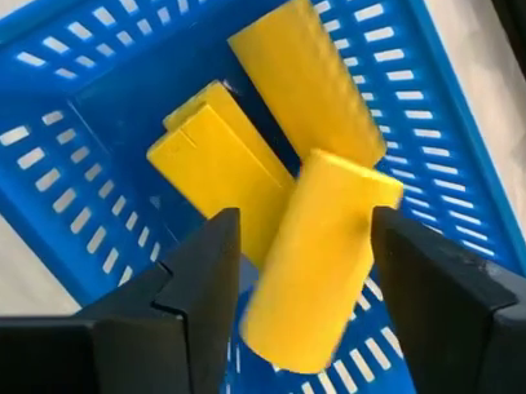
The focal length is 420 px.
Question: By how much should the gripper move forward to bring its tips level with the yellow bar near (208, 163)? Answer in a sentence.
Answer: Measured along the approach axis, the fingertips are short of the yellow bar near (208, 163) by 20 mm.

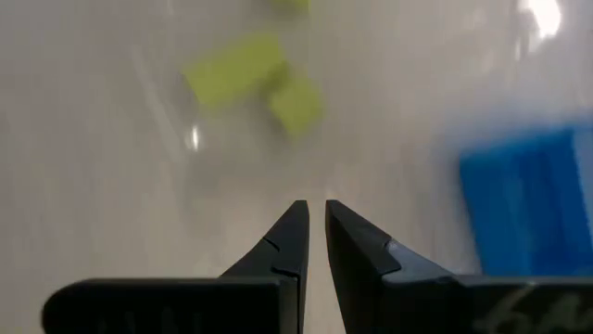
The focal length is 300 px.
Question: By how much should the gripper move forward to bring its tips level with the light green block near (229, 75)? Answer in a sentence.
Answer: Measured along the approach axis, the fingertips are short of the light green block near (229, 75) by 92 mm.

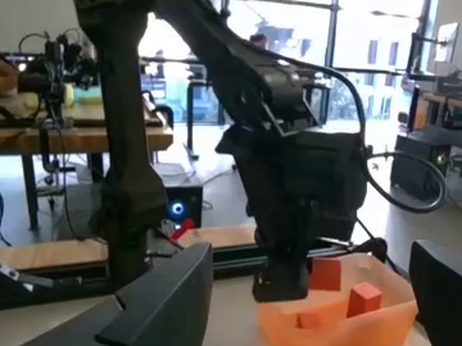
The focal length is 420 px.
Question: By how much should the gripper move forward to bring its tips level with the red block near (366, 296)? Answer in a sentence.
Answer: Measured along the approach axis, the fingertips are short of the red block near (366, 296) by 336 mm.

